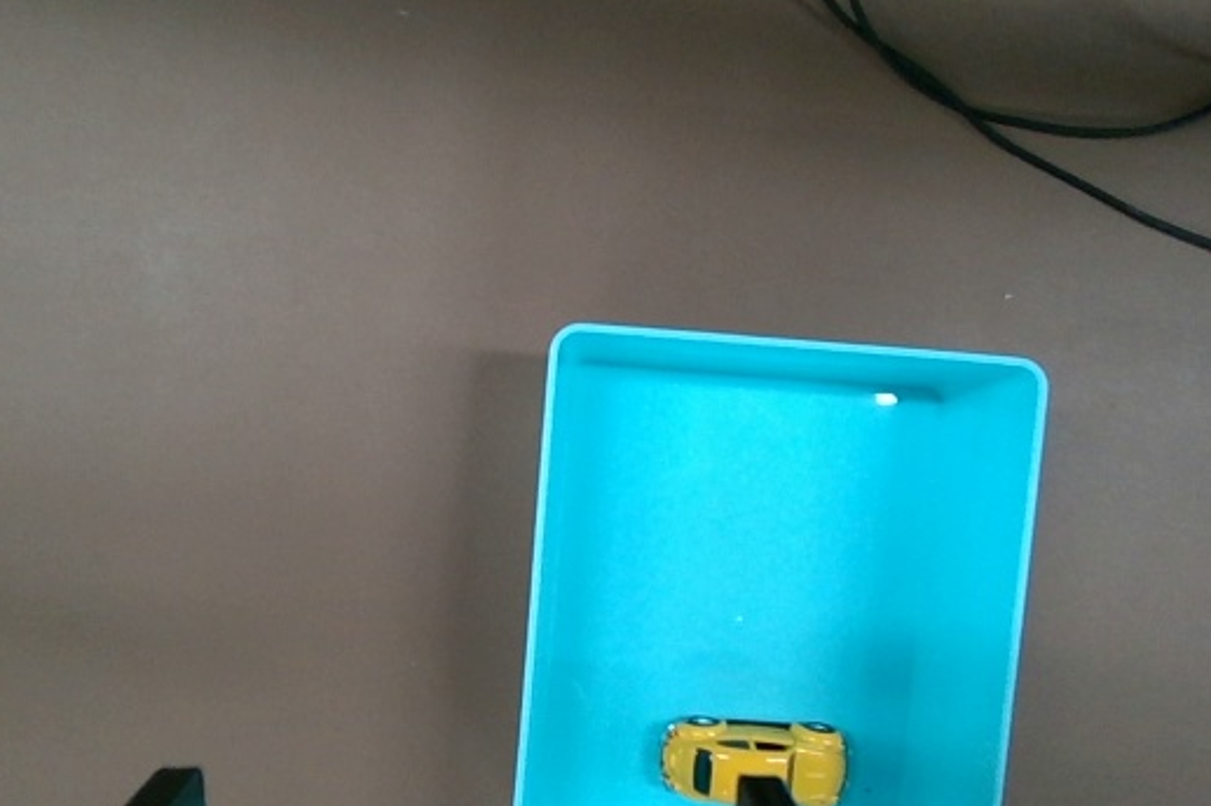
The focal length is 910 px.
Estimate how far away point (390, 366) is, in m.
0.542
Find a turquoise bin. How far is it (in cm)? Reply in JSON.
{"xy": [783, 526], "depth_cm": 53.5}
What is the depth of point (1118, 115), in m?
0.517
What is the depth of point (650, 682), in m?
0.544
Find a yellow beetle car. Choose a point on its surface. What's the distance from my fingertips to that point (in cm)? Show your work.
Where the fingertips would meet: pixel (477, 795), depth: about 16.4 cm
Yellow beetle car: pixel (706, 753), depth: about 51.9 cm
Forward = object depth - fingertip depth = 51.9 - 16.4 = 35.5 cm
Right of the fingertips: about 10.8 cm
Down from the fingertips: about 10.5 cm
Distance = sqrt(forward^2 + right^2 + down^2) = sqrt(35.5^2 + 10.8^2 + 10.5^2) = 38.6 cm
